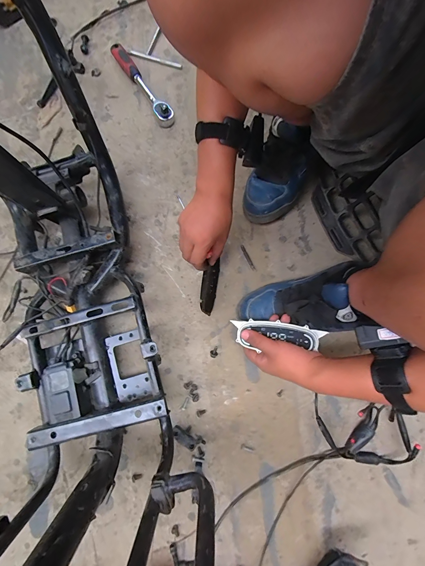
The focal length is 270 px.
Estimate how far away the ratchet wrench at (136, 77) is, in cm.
63.0
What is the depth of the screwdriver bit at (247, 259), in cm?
55.1
